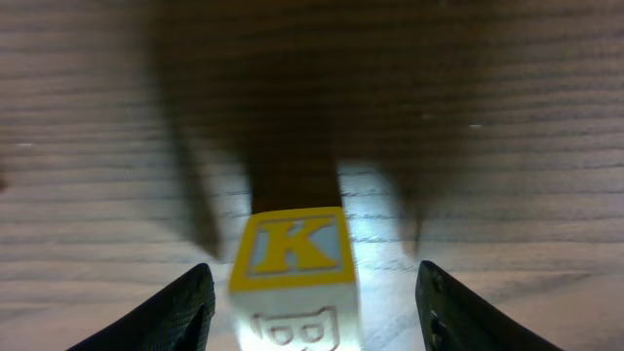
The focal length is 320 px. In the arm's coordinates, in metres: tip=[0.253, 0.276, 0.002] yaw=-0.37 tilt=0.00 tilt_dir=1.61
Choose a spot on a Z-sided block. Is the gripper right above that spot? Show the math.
Z-sided block: pixel (293, 288)
Spot straight below the gripper: (309, 261)
Offset right in the image: about -0.003 m
Offset up in the image: about 0.019 m (measured in the arm's xy plane; from this camera angle, the point appears below the landing spot)
Image right, in the arm's axes = (cos(yaw), sin(yaw)) = (cos(-0.37), sin(-0.37)) = (0.932, -0.362)
Image up, in the arm's axes = (-sin(yaw), cos(yaw)) = (0.362, 0.932)
Move = offset right * image right + offset up * image up = -0.003 * (0.932, -0.362) + 0.019 * (0.362, 0.932) = (0.004, 0.019) m
Goal = tip + move = (0.253, 0.276) + (0.004, 0.019) = (0.257, 0.295) m
Length of the move = sqrt(0.004^2 + 0.019^2) = 0.019 m
Lined up (within 0.02 m)? 0.019 < 0.02, so yes
